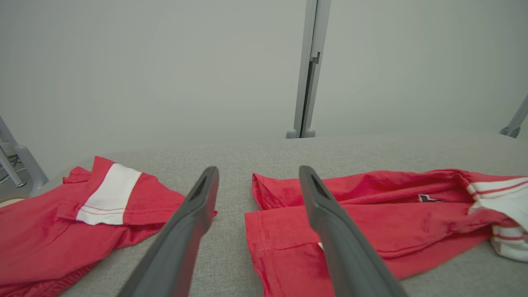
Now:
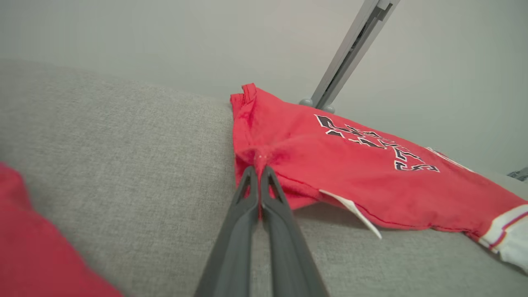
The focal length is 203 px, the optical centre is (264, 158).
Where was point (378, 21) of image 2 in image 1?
[316, 65]
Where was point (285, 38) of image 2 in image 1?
[260, 96]
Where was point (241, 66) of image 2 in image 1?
[237, 123]
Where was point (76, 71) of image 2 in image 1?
[149, 148]
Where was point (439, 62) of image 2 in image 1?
[375, 72]
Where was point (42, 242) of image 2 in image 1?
[171, 191]
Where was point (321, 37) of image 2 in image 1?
[283, 87]
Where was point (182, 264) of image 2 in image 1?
[221, 198]
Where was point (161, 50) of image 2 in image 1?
[183, 130]
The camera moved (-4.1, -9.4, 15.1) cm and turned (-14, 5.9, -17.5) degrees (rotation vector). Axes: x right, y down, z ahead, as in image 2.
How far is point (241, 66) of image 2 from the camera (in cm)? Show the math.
Match in image 1: (237, 123)
Lens distortion: small
Without the rotation = (237, 123) rotated by (14, -5.9, 17.5) degrees = (234, 57)
Parallax in y = 57 - 66 = -9 px, too small to triangulate
Depth: about 50.6 cm
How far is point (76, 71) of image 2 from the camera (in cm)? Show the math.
Match in image 1: (149, 148)
Lens distortion: too large to triangulate
Depth: about 20.2 cm
